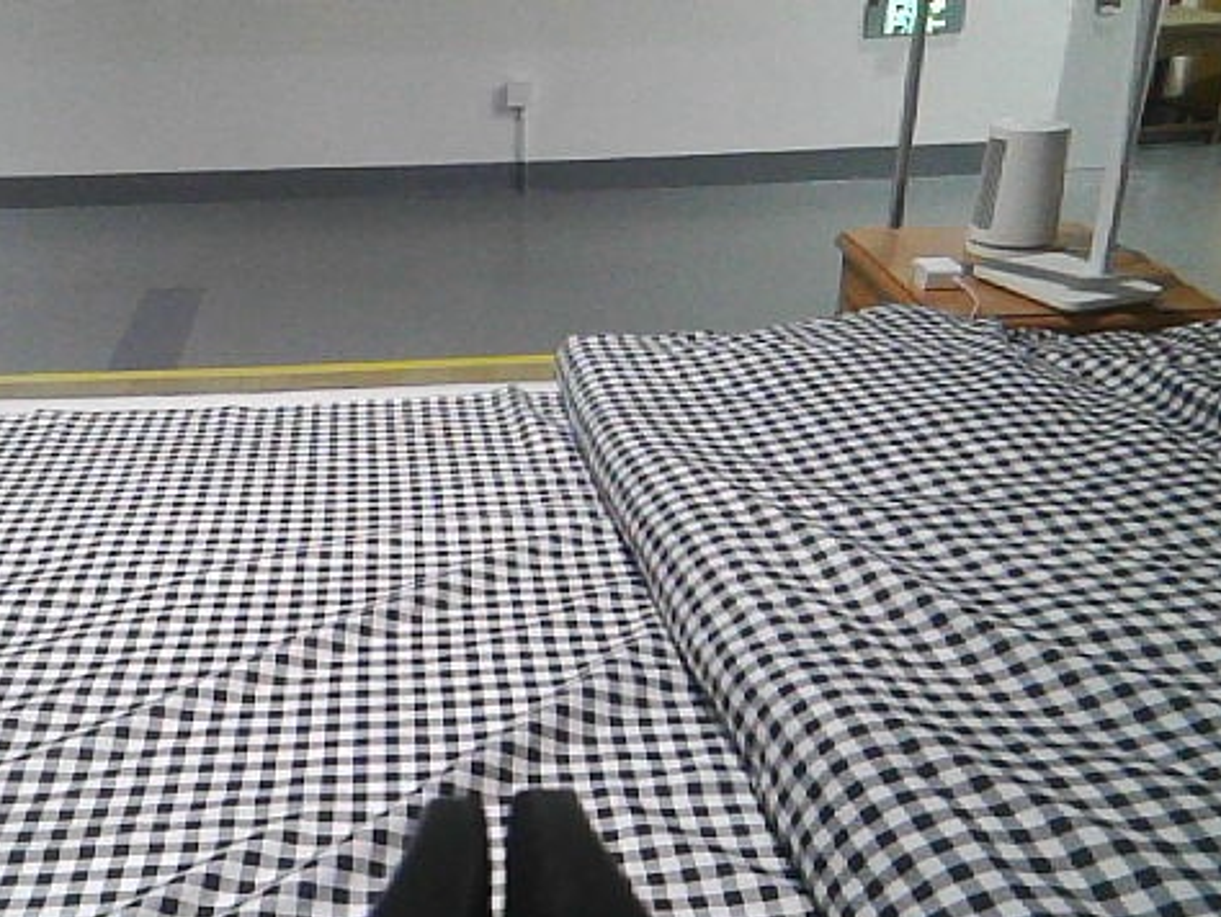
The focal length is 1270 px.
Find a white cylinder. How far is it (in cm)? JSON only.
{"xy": [1023, 179], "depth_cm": 190.2}
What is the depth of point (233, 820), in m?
0.82
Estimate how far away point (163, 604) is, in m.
1.07
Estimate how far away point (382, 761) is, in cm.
86.7
